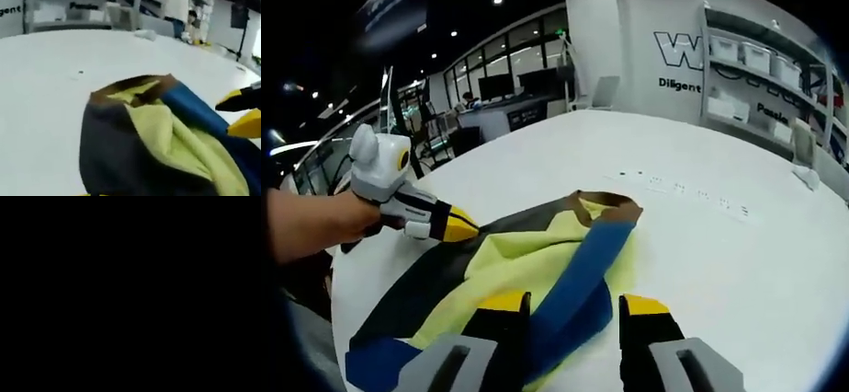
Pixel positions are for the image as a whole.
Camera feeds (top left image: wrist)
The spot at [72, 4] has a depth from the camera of 2188 millimeters.
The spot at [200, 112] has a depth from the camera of 195 millimeters.
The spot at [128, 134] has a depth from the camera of 171 millimeters.
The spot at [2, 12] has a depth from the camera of 1507 millimeters.
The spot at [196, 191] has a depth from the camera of 105 millimeters.
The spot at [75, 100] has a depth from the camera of 227 millimeters.
